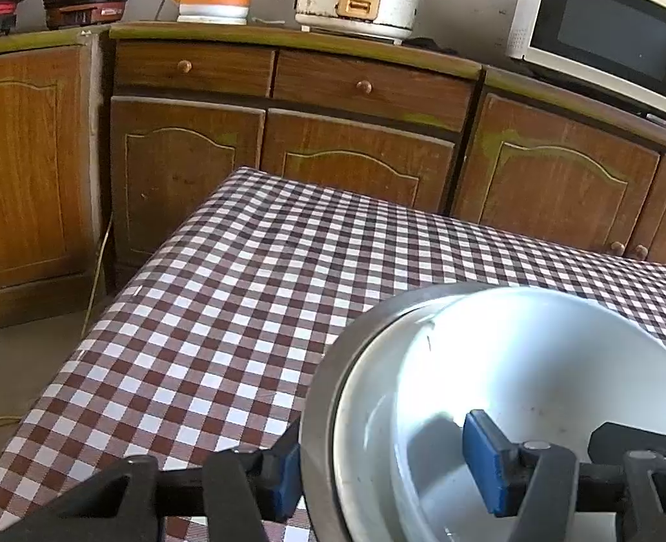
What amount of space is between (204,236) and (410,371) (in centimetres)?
48.3

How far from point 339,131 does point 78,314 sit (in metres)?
0.781

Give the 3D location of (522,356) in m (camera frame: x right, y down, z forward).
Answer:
(0.066, 0.030, 0.156)

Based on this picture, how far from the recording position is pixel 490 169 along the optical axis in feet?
2.791

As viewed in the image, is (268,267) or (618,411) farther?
(268,267)

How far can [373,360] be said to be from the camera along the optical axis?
118mm

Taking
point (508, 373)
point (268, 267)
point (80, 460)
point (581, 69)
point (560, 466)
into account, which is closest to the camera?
point (560, 466)

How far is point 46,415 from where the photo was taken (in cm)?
30.2

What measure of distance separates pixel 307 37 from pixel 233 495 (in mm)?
873

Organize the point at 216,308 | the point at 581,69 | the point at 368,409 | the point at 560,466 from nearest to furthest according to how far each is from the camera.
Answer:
the point at 560,466, the point at 368,409, the point at 216,308, the point at 581,69

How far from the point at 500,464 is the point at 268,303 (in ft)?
1.318

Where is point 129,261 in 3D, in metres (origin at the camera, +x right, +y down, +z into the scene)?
(-0.508, -0.030, 1.117)

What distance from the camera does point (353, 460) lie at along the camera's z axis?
9.8cm

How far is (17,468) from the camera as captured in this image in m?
0.257

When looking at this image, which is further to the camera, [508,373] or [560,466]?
[508,373]

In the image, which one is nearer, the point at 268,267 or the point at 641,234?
the point at 268,267

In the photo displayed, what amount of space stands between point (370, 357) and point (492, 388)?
6.0 cm

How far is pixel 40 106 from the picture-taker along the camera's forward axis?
0.834 metres

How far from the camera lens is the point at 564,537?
0.058 meters

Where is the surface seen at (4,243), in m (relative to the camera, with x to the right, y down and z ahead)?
(-0.765, -0.081, 0.920)

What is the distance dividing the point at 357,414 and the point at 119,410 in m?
0.286

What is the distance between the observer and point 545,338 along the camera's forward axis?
15.5 cm

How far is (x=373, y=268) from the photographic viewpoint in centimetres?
57.6
